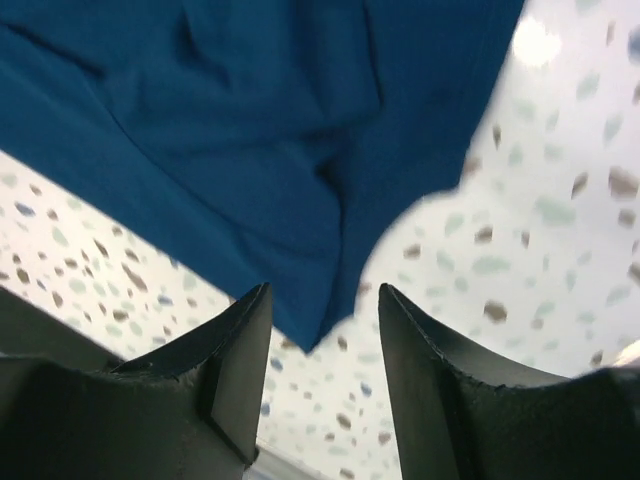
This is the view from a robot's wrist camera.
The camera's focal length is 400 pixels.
In the photo, the navy cloth located at <256, 135> is found to the left of the gripper.
Ignoring sideways offset, the navy cloth located at <256, 135> is ahead of the fingertips along the approach axis by 14 centimeters.
